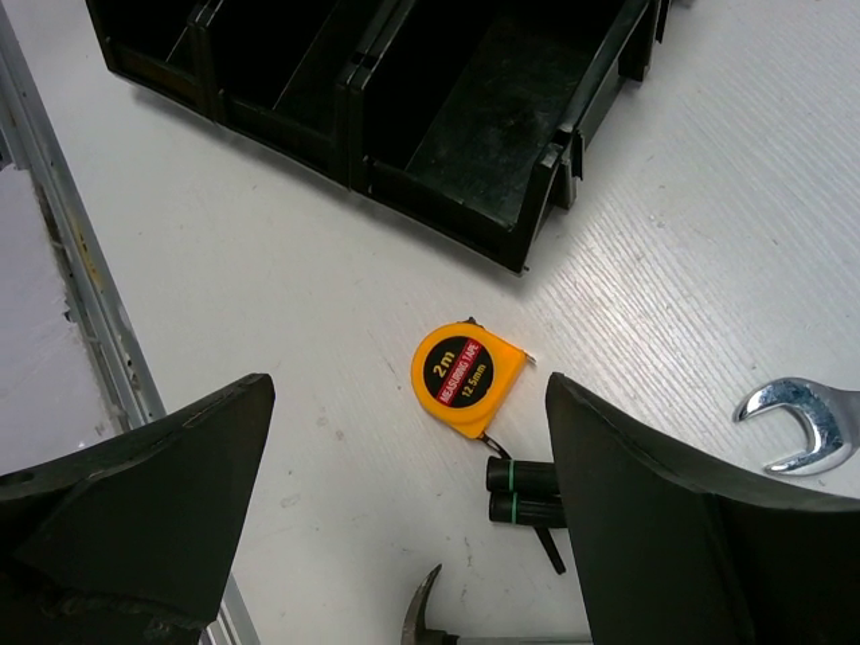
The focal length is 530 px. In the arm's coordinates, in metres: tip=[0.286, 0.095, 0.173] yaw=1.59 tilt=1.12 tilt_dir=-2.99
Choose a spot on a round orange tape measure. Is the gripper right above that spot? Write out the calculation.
Round orange tape measure: at (469, 378)
Going straight down, the gripper lands at: (486, 416)
Gap right in the image ~ -0.009 m
Gap up in the image ~ 0.021 m
Image right, in the arm's axes = (cos(yaw), sin(yaw)) = (cos(1.59), sin(1.59)) = (-0.019, 1.000)
Image up, in the arm's axes = (-sin(yaw), cos(yaw)) = (-1.000, -0.019)
Move = gap right * image right + gap up * image up = -0.009 * (-0.019, 1.000) + 0.021 * (-1.000, -0.019) = (-0.021, -0.009) m
Goal = tip + move = (0.286, 0.095) + (-0.021, -0.009) = (0.265, 0.086) m
Length of the move = sqrt((-0.021)**2 + (-0.009)**2) = 0.023 m
Lined up (within 0.02 m)? 0.023 >= 0.02, so no
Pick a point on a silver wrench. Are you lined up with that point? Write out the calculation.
Silver wrench: at (827, 427)
Going straight down, the gripper lands at: (486, 416)
Gap right in the image ~ 0.165 m
Gap up in the image ~ -0.006 m
Image right, in the arm's axes = (cos(yaw), sin(yaw)) = (cos(1.59), sin(1.59)) = (-0.019, 1.000)
Image up, in the arm's axes = (-sin(yaw), cos(yaw)) = (-1.000, -0.019)
Move = gap right * image right + gap up * image up = 0.165 * (-0.019, 1.000) + (-0.006) * (-1.000, -0.019) = (0.003, 0.165) m
Goal = tip + move = (0.286, 0.095) + (0.003, 0.165) = (0.289, 0.260) m
Length of the move = sqrt(0.003**2 + 0.165**2) = 0.165 m
Lined up (within 0.02 m)? 0.165 >= 0.02, so no
